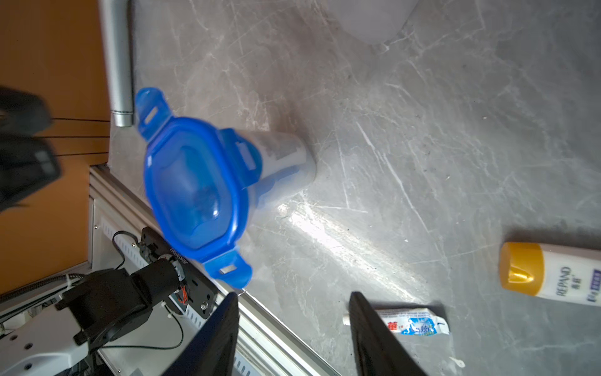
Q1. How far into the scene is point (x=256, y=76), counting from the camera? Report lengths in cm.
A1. 25.9 cm

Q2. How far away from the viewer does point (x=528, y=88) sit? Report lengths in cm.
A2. 16.1 cm

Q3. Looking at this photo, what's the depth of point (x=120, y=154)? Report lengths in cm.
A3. 41.6 cm

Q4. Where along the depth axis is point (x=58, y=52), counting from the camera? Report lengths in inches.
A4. 14.9 in

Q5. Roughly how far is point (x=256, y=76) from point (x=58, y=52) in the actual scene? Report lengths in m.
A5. 0.406 m

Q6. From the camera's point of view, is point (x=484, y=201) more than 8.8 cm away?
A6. yes

